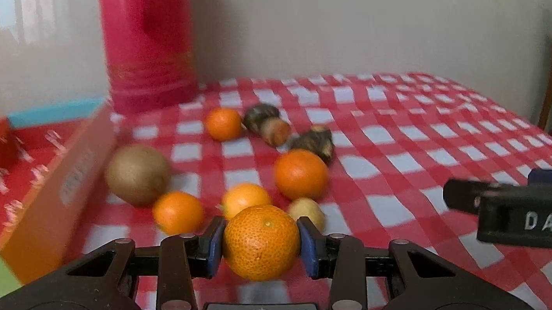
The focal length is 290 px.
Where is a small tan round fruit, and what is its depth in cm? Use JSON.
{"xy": [304, 206], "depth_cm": 19.5}
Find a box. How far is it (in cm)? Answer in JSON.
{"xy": [24, 173], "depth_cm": 26.5}
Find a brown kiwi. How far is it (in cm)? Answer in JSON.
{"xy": [137, 175], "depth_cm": 21.6}
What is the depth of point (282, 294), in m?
0.160
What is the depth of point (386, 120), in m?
0.372
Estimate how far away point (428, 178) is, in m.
0.255
